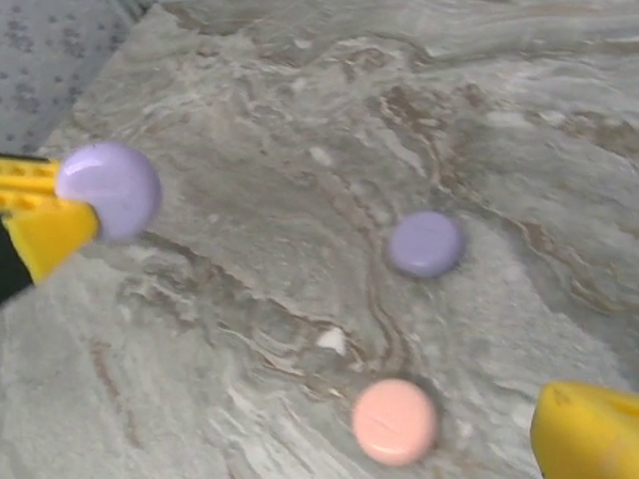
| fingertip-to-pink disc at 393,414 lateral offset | Right: 8.3 centimeters. |
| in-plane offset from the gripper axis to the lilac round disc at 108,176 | Left: 6.3 centimeters, down: 2.7 centimeters. |
